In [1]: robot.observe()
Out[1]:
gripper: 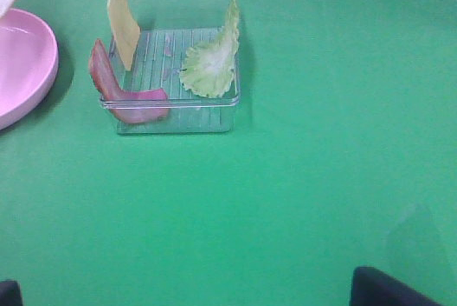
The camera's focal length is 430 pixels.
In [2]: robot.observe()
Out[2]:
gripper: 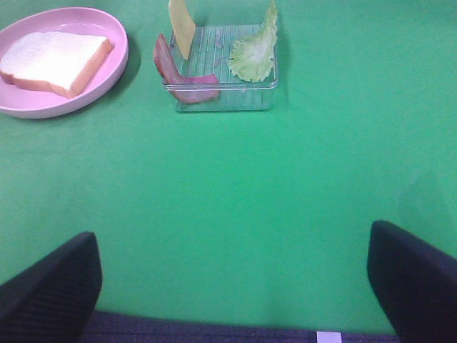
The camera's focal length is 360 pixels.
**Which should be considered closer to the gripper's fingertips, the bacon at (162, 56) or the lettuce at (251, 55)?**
bacon

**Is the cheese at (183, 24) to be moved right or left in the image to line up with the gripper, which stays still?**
right

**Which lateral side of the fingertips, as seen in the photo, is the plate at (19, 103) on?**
left

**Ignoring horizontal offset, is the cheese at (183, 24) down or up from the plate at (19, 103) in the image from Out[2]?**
up

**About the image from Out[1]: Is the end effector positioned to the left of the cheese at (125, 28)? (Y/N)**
N

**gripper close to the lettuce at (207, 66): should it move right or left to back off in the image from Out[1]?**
left

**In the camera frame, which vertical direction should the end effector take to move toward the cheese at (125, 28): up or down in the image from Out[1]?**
up

